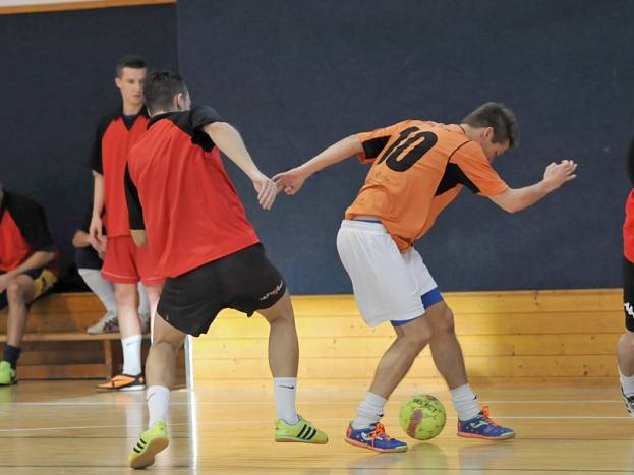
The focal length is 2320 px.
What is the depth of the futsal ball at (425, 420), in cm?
976.2
